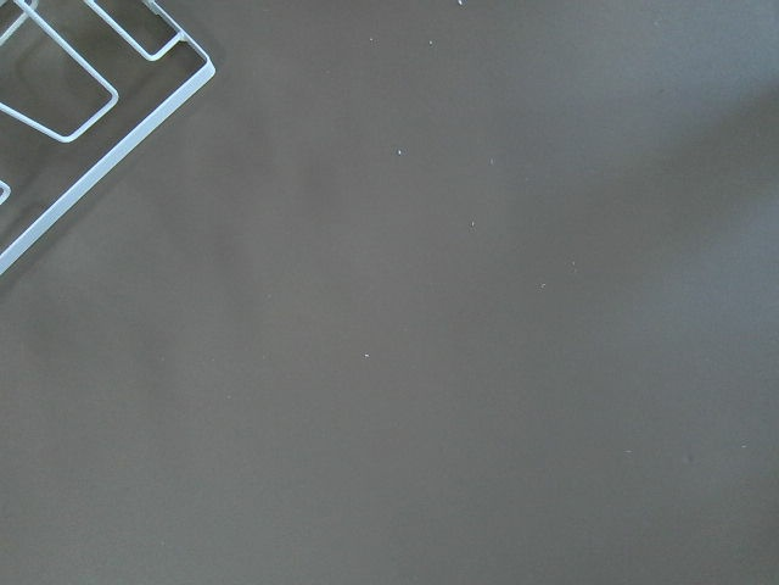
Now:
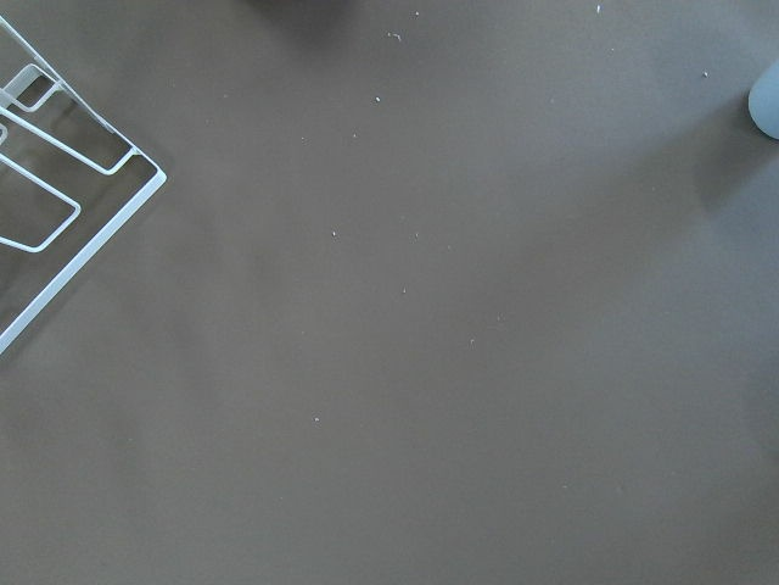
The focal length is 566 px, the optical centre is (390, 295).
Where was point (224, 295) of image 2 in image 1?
[273, 210]
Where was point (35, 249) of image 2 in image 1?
[66, 138]
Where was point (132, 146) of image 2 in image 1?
[179, 31]
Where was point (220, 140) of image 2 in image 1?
[279, 34]
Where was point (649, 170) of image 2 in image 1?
[756, 113]
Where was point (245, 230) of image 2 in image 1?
[300, 140]
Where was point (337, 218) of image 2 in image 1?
[404, 135]
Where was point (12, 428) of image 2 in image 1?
[33, 335]
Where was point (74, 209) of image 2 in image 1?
[112, 96]
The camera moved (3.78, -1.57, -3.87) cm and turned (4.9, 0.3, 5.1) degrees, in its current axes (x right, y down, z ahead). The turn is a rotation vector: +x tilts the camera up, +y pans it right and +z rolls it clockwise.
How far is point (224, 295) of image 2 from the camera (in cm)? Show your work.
Match in image 1: (273, 210)
Lens distortion: small
Corrected for the turn = (273, 210) rotated by (-4.9, -0.3, -5.1) degrees = (266, 270)
Shift in x = 266 - 224 = 42 px
Pixels from centre = 266 - 390 = -124 px
Depth = (focal length * move right - pixels from centre * move ahead) / shift = (566 * 3.78 - (-124) * (-3.87)) / 42 = (2139.48 - 479.88) / 42 = 1659.6 / 42 = 39.5 cm
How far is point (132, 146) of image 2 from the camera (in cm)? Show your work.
Match in image 1: (179, 31)
Lens distortion: small
Corrected for the turn = (179, 31) rotated by (-4.9, -0.3, -5.1) degrees = (163, 106)
Shift in y = 106 - 146 = -40 px
Pixels from centre = 106 - 295 = -189 px
Depth = (focal length * move down - pixels from centre * move ahead) / shift = (566 * (-1.57) - (-189) * (-3.87)) / (-40) = (-888.62 - 731.43) / (-40) = -1620.05 / (-40) = 40.5 cm
